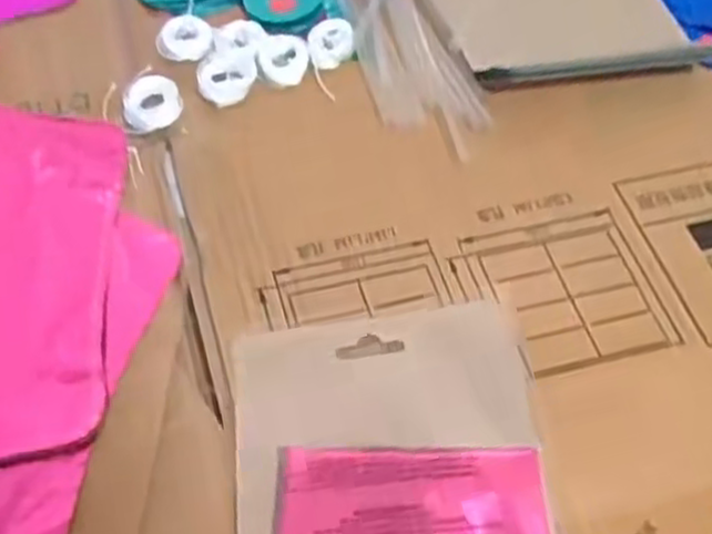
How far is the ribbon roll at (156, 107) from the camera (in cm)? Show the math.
Endpoints: (122, 104), (182, 104)
Real span ≈ 3.0 cm
Apparent span = 182 - 122 = 60 px
Focal length ≈ 830 px
Distance from the camera = focal length * real span / apparent span = 830 * 3.0 / 60 = 41.5 cm
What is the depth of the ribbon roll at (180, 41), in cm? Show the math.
Endpoints: (156, 37), (213, 37)
Real span ≈ 3.1 cm
Apparent span = 213 - 156 = 57 px
Distance from the camera = focal length * real span / apparent span = 830 * 3.1 / 57 = 45.1 cm
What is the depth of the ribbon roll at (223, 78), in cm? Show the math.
Endpoints: (196, 78), (257, 78)
Real span ≈ 3.1 cm
Apparent span = 257 - 196 = 61 px
Distance from the camera = focal length * real span / apparent span = 830 * 3.1 / 61 = 42.2 cm
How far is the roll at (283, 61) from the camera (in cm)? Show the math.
Endpoints: (256, 59), (309, 59)
Real span ≈ 2.8 cm
Apparent span = 309 - 256 = 53 px
Distance from the camera = focal length * real span / apparent span = 830 * 2.8 / 53 = 43.8 cm
